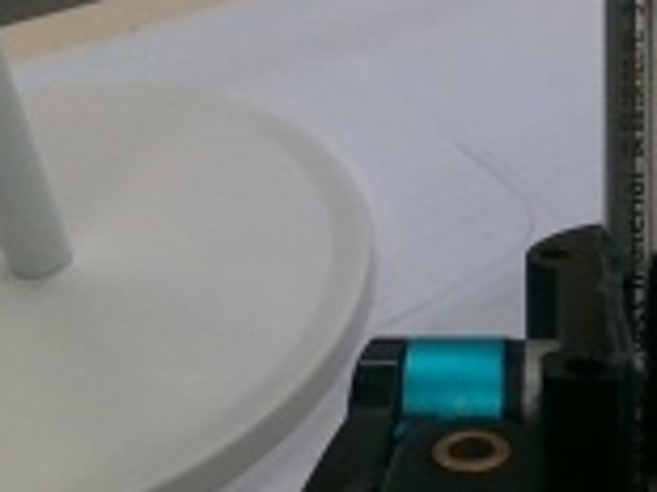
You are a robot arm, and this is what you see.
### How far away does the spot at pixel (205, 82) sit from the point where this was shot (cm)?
About 42.0 cm from the camera.

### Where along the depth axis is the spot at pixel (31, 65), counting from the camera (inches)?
Around 17.3 in.

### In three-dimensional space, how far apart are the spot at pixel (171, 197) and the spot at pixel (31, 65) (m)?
It's about 0.135 m.

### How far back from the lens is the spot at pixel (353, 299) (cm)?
29.9 cm from the camera.

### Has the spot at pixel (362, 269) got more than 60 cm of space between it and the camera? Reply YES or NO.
NO

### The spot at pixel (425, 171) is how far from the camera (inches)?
Approximately 14.2 in.

